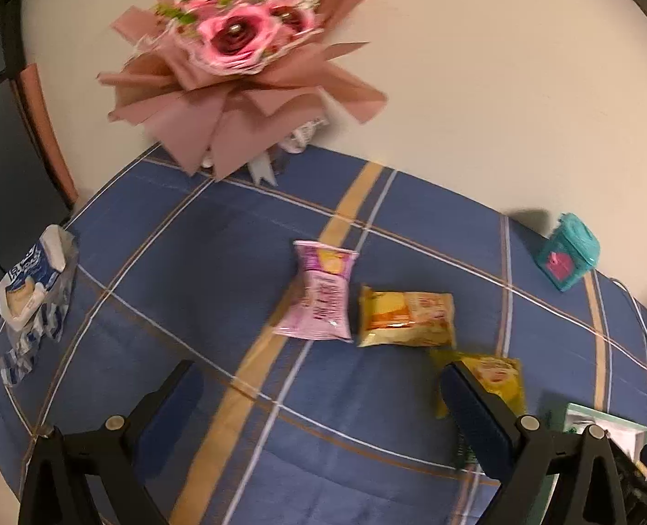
Input: The pink packet at (324, 298) from the yellow-orange packet at (406, 318), distance, in mm? A rough figure will do. Just the number.
Output: 74
Input: distance from camera to the yellow-orange packet at (406, 318), in mm? A rough figure will do. Just the number.
Output: 231
Input: The pink packet at (324, 298) and the table at (211, 261): which of them is farther from the lens?
Output: table
Input: From the camera, how far is the spot at pixel (520, 103), in mm? A rough figure will do. Just the number.
Output: 270
Input: So is the spot at pixel (330, 321) further from the camera than 300 mm, would you say? Yes or no?
Output: No.
Input: What distance is there between the spot at pixel (520, 103) and the table at (211, 261), in mm? A rough figure will do. Just the number.
Output: 452
